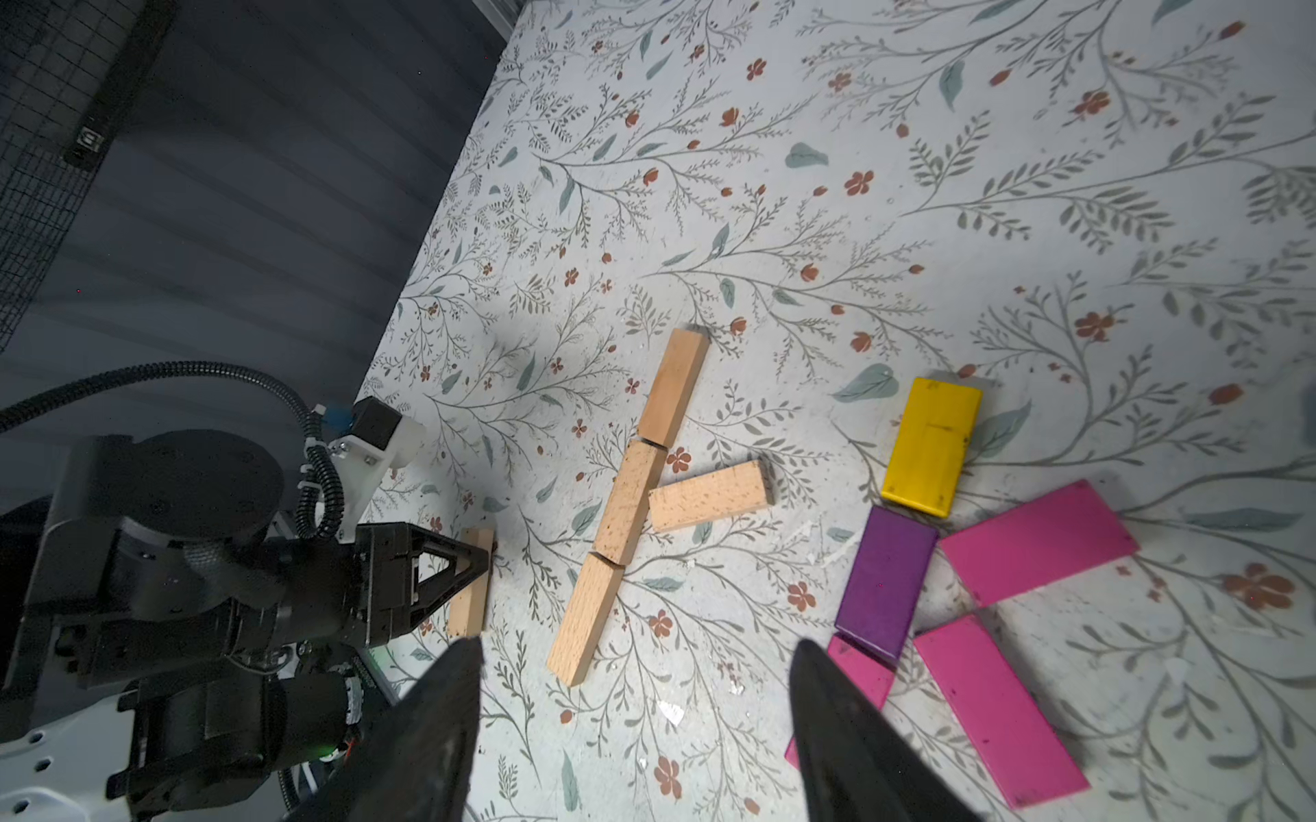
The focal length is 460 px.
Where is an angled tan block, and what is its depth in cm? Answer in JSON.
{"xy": [720, 494], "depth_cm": 27.4}
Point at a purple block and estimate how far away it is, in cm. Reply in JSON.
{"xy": [884, 586], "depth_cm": 21.8}
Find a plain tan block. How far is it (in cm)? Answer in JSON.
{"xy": [600, 575], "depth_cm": 30.3}
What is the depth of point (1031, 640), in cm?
19.7
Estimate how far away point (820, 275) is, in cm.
29.1
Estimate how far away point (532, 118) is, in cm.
52.5
